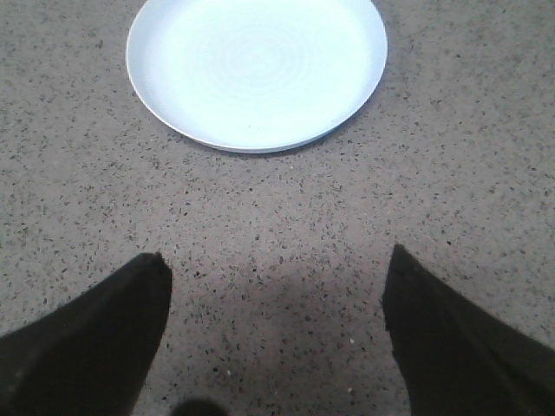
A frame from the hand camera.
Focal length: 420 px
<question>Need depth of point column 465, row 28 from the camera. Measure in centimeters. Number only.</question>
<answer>33.1</answer>
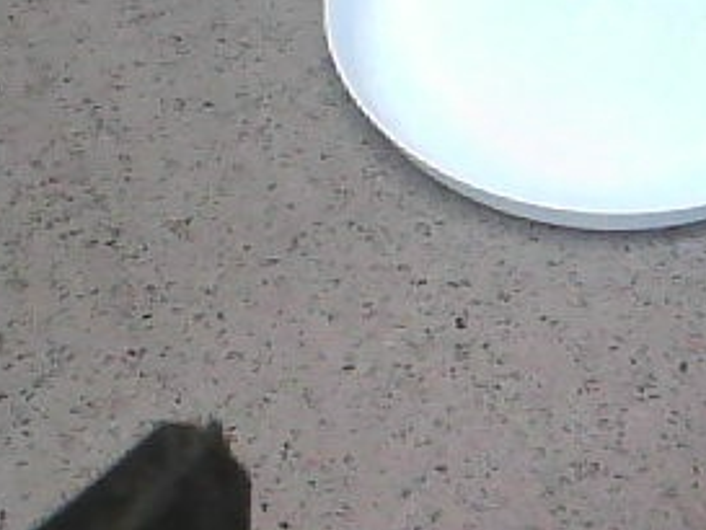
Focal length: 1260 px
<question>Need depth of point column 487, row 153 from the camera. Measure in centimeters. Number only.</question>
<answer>37.8</answer>
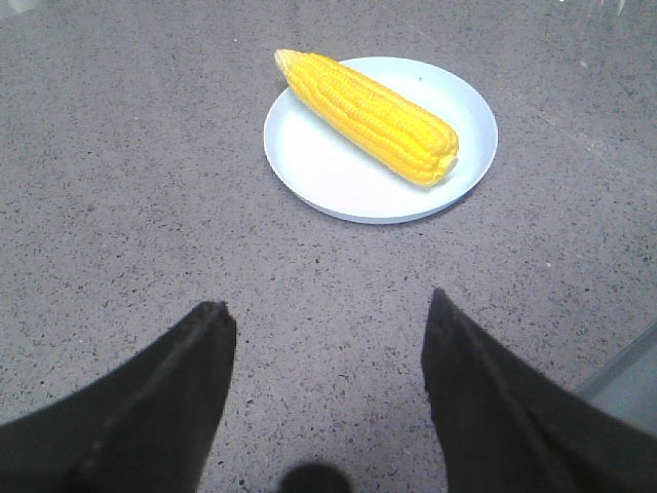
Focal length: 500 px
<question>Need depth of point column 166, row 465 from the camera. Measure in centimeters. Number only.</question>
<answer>8.6</answer>
